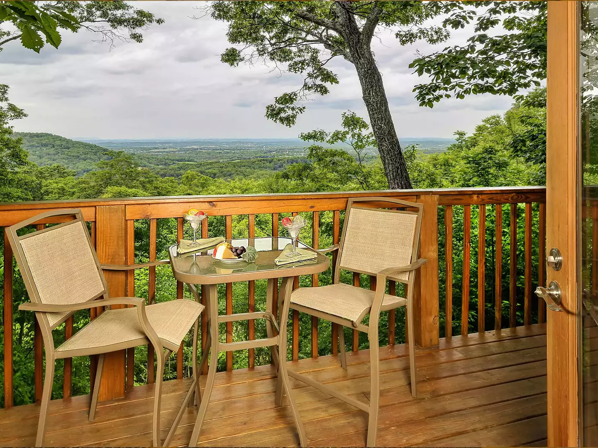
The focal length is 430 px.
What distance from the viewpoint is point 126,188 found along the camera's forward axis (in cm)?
749

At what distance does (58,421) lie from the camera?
2.12m

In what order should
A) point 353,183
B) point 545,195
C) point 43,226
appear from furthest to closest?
point 353,183 → point 545,195 → point 43,226

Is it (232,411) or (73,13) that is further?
(73,13)

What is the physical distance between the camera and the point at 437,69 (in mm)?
6520

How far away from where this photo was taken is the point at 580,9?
1275mm

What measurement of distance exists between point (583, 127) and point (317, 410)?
1704 mm

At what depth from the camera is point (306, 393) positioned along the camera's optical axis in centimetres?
237

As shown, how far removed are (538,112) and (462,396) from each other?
6.17 metres

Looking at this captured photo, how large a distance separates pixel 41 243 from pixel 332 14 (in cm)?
609

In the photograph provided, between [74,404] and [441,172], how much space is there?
6837 millimetres

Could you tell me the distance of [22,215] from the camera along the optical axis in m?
2.20

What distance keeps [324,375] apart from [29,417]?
5.14ft

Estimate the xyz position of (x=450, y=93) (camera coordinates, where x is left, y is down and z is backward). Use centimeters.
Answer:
(-235, -204, -678)

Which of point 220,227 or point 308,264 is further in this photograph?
point 220,227

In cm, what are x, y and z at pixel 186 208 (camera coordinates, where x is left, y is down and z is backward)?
(66, -9, -254)

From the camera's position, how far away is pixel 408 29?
6.94 metres

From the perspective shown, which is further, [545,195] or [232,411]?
[545,195]

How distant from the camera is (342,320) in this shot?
7.00 ft

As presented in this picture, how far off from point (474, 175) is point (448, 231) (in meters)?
5.12

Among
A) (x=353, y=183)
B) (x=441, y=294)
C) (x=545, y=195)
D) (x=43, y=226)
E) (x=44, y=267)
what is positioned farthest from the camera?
(x=353, y=183)

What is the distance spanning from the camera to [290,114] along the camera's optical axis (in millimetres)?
7436

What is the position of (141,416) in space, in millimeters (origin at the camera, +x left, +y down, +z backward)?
(792, 966, -2163)
